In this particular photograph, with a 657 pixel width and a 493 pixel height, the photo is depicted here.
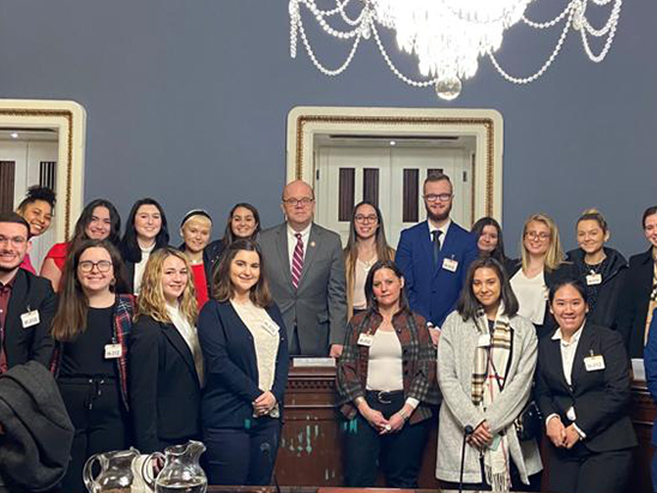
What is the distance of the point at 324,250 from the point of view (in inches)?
180

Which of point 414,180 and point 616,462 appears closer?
point 616,462

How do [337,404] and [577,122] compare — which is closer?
[337,404]

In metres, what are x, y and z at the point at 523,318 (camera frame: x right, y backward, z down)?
(0.85, -3.69, 0.31)

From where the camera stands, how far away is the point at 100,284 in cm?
341

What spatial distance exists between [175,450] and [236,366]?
1.18m

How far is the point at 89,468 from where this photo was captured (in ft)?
7.46

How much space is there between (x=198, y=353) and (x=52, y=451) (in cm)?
78

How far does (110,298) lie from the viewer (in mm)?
3475

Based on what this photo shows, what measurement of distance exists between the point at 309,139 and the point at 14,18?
2292 mm

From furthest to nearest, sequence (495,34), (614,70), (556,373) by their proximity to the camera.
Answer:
(614,70), (556,373), (495,34)

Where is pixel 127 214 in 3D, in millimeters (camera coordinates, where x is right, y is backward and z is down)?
(-1440, -6086, -232)

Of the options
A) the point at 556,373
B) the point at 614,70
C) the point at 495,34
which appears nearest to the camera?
the point at 495,34

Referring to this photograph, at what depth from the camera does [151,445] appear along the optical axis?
330 cm

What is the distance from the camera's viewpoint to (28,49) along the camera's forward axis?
6092mm

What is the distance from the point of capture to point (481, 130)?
6011mm

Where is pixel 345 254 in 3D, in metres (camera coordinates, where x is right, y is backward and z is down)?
(0.10, -4.84, 0.05)

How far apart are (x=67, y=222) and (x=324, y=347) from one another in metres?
2.40

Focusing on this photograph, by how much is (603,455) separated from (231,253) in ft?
5.69

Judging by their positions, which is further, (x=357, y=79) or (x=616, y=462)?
(x=357, y=79)

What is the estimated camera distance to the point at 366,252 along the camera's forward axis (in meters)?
4.80

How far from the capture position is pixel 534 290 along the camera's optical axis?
4.41 meters

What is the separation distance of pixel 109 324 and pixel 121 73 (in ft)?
10.4
